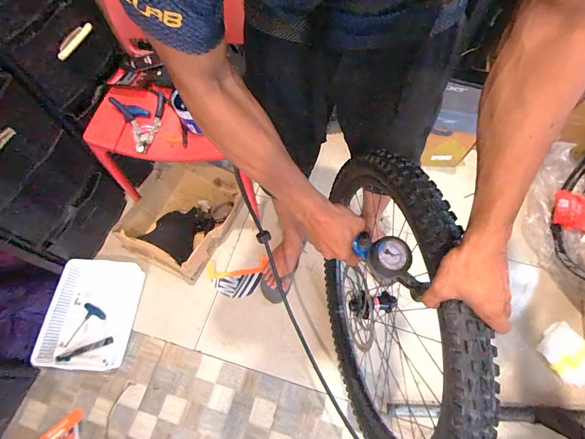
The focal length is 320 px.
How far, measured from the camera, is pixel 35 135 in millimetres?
815

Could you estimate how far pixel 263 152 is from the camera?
41.8 centimetres

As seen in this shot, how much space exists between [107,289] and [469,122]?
134.9cm

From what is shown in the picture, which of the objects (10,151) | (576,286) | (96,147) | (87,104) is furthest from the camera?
(576,286)

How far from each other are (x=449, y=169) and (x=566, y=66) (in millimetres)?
1094

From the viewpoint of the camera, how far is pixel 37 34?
2.534 ft

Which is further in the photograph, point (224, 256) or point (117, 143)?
point (224, 256)

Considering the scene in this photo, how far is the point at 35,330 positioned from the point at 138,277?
310 mm

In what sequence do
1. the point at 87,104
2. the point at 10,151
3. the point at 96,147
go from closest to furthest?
the point at 10,151
the point at 96,147
the point at 87,104

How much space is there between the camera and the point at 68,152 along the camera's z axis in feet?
3.08

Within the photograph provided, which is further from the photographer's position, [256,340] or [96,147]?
[256,340]

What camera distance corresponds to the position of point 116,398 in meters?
0.96

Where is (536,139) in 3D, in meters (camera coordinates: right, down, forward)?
(0.242, -0.080, 0.315)

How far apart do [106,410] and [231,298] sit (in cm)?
47.7

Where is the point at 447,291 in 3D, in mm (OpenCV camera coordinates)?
(192, 89, 394)

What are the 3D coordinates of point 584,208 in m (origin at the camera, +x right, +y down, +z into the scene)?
(1.086, -0.041, 1.182)

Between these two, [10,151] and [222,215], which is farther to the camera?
[222,215]

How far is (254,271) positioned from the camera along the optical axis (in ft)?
3.71

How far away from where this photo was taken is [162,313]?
108.3 cm

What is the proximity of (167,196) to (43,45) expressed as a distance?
1.895 feet

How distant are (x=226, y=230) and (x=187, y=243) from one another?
144mm

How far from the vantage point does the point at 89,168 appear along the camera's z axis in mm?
1034

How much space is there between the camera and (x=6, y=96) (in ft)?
2.36
